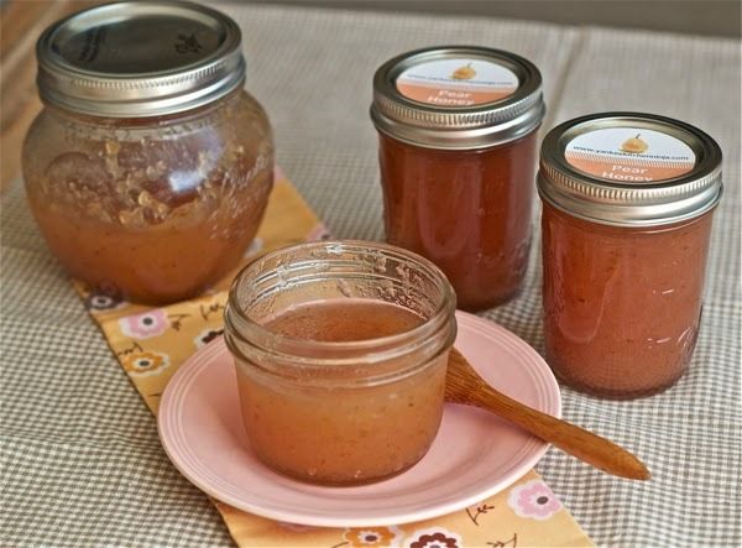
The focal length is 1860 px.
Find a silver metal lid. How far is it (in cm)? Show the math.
Position in the image: (630, 170)
Edges: (541, 165), (720, 175)
Size in the image = sqrt((720 - 541)**2 + (175 - 165)**2) = 179 px
True size ~ 7.0 cm
Distance = focal length * true size / size in the image = 1860 * 7.0 / 179 = 72.7 cm
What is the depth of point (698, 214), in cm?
70.8
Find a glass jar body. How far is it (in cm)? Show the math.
Position in the image: (151, 194)
Edges: (32, 207), (272, 182)
Size in the image = sqrt((272 - 32)**2 + (207 - 182)**2) = 241 px
True size ~ 10.5 cm
Distance = focal length * true size / size in the image = 1860 * 10.5 / 241 = 81.0 cm
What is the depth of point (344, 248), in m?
0.742
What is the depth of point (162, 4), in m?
0.843
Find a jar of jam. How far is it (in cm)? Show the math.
Position in the image: (625, 249)
Edges: (615, 397), (632, 113)
Size in the image = sqrt((632 - 615)**2 + (397 - 113)**2) = 285 px
True size ~ 11.2 cm
Distance = focal length * true size / size in the image = 1860 * 11.2 / 285 = 73.1 cm
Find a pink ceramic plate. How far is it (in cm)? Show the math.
Position in the image: (392, 501)
Edges: (170, 453), (559, 412)
Size in the image = sqrt((559 - 170)**2 + (453 - 412)**2) = 391 px
True size ~ 14.8 cm
Distance = focal length * true size / size in the image = 1860 * 14.8 / 391 = 70.4 cm
